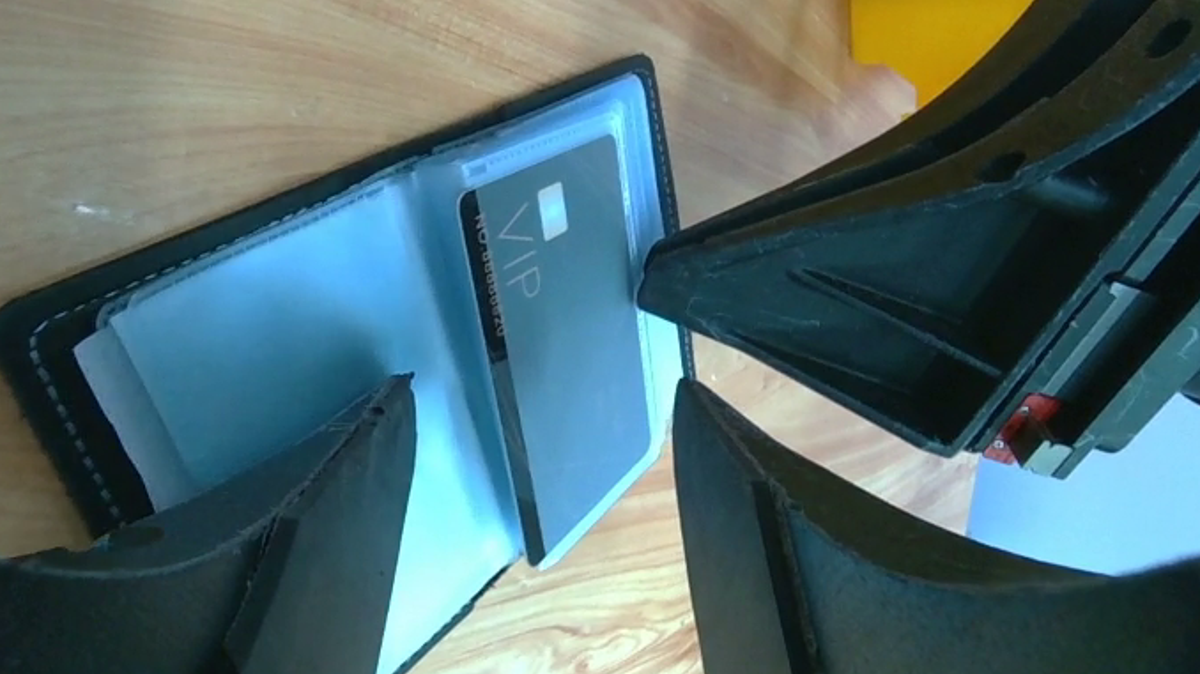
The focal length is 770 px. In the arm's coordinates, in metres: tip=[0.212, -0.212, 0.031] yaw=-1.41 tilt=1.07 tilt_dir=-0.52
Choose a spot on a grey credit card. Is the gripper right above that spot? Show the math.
Grey credit card: pixel (546, 218)
Going straight down, the gripper lands at: (512, 384)
Gap right in the picture ~ 0.005 m
Gap up in the picture ~ 0.034 m
Picture right, in the arm's axes = (cos(yaw), sin(yaw)) = (cos(-1.41), sin(-1.41)) = (0.160, -0.987)
Picture up, in the arm's axes = (-sin(yaw), cos(yaw)) = (0.987, 0.160)
Move = gap right * picture right + gap up * picture up = 0.005 * (0.160, -0.987) + 0.034 * (0.987, 0.160) = (0.034, 0.001) m
Target = tip + move = (0.212, -0.212) + (0.034, 0.001) = (0.246, -0.211) m
Length of the move = sqrt(0.034**2 + 0.001**2) = 0.034 m
Lined up (within 0.02 m)? 0.034 >= 0.02, so no
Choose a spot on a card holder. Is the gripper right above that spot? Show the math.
Card holder: pixel (441, 266)
Going straight down, the gripper lands at: (512, 384)
Gap right in the picture ~ -0.010 m
Gap up in the picture ~ 0.024 m
Picture right, in the arm's axes = (cos(yaw), sin(yaw)) = (cos(-1.41), sin(-1.41)) = (0.160, -0.987)
Picture up, in the arm's axes = (-sin(yaw), cos(yaw)) = (0.987, 0.160)
Move = gap right * picture right + gap up * picture up = -0.010 * (0.160, -0.987) + 0.024 * (0.987, 0.160) = (0.022, 0.014) m
Target = tip + move = (0.212, -0.212) + (0.022, 0.014) = (0.234, -0.198) m
Length of the move = sqrt(0.022**2 + 0.014**2) = 0.026 m
Lined up (within 0.02 m)? 0.026 >= 0.02, so no
